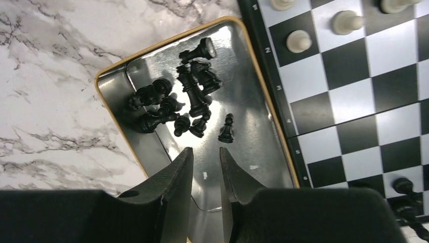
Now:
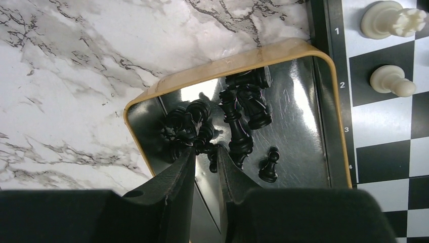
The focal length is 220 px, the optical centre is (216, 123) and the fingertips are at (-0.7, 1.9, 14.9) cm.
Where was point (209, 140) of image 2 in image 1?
[172, 110]
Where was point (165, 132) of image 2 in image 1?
[132, 102]
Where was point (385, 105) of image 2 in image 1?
[302, 63]
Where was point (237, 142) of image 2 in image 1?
[193, 108]
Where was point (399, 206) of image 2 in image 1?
[334, 152]
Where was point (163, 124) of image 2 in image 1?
[131, 96]
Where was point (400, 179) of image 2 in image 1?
[329, 128]
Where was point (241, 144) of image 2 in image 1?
[197, 109]
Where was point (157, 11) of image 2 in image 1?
[120, 5]
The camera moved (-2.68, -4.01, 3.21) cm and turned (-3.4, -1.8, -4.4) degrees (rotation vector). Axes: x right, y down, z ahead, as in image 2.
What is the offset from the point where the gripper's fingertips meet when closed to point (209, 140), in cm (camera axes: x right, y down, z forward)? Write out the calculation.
Same point in image 1: (172, 110)
Lens distortion: small
Corrected for the turn = (172, 110) rotated by (3.4, 1.8, 4.4) degrees = (181, 94)
Parallax in y = 94 - 140 = -46 px
Pixels from centre = 94 - 123 = -29 px
Depth = (focal length * move down - pixels from centre * move ahead) / parallax = (220 * (-4.01) - (-29) * 3.21) / (-46) = (-882.2 - (-93.09)) / (-46) = -789.11 / (-46) = 17.2 cm
Right of the camera = (x - centre x) * depth / focal length = (209 - 216) * 17.2 / 220 = -0.5 cm
Down from the camera = (y - centre y) * depth / focal length = (140 - 123) * 17.2 / 220 = 1.3 cm
Offset = (right, down, depth) - fingertips = (-0.5, 1.3, 17.2) - (-0.7, 1.9, 14.9) = (0.2, -0.6, 2.3) cm
If I closed now, would that point be between the fingertips? no
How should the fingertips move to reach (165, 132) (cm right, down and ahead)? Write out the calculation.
Same point in image 1: (132, 102)
Lens distortion: small
Corrected for the turn = (132, 102) rotated by (3.4, 1.8, 4.4) degrees = (142, 83)
Parallax in y = 83 - 132 = -49 px
Pixels from centre = 83 - 123 = -40 px
Depth = (focal length * move down - pixels from centre * move ahead) / parallax = (220 * (-4.01) - (-40) * 3.21) / (-49) = (-882.2 - (-128.4)) / (-49) = -753.8 / (-49) = 15.4 cm
Right of the camera = (x - centre x) * depth / focal length = (165 - 216) * 15.4 / 220 = -3.6 cm
Down from the camera = (y - centre y) * depth / focal length = (132 - 123) * 15.4 / 220 = 0.6 cm
Offset = (right, down, depth) - fingertips = (-3.6, 0.6, 15.4) - (-0.7, 1.9, 14.9) = (-2.9, -1.3, 0.5) cm
If I closed now, would that point be between the fingertips? maybe
